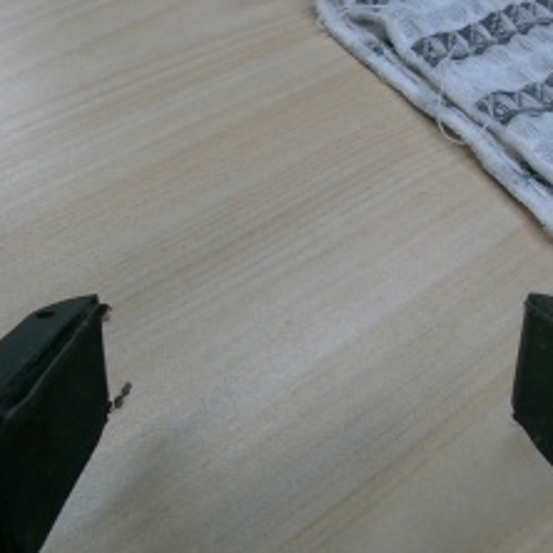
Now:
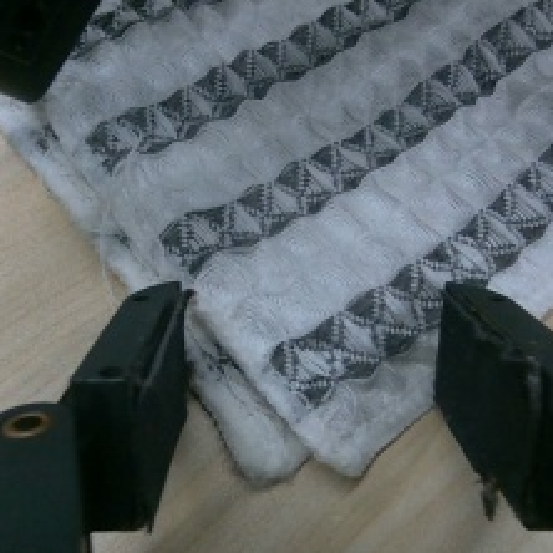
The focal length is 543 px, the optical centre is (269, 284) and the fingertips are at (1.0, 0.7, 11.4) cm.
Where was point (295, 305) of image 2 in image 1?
out of view
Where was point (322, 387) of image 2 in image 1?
out of view
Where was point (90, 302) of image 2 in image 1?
[428, 137]
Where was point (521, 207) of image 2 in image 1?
out of view
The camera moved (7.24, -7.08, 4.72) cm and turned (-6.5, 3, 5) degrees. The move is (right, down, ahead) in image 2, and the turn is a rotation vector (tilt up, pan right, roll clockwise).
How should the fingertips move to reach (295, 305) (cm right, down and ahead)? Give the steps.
Match in image 1: out of view, so can't triangulate
Depth ≈ 11.3 cm
Right of the camera = (x − centre x) × depth / focal length = (295 − 269) × 11.3 / 543 = 0.5 cm
Down from the camera = (y − centre y) × depth / focal length = (305 − 284) × 11.3 / 543 = 0.4 cm
Offset = (right, down, depth) − fingertips = (0.5, 0.4, 11.3) − (1.0, 0.7, 11.4) = (-0.5, -0.3, -0.1) cm
Between the fingers? yes
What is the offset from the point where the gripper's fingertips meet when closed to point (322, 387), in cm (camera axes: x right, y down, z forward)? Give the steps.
Match in image 1: out of view, so can't triangulate
Depth ≈ 10.5 cm
Right of the camera = (x − centre x) × depth / focal length = (322 − 269) × 10.5 / 543 = 1.0 cm
Down from the camera = (y − centre y) × depth / focal length = (387 − 284) × 10.5 / 543 = 2.0 cm
Offset = (right, down, depth) − fingertips = (1.0, 2.0, 10.5) − (1.0, 0.7, 11.4) = (0.0, 1.3, -0.9) cm
Between the fingers? yes
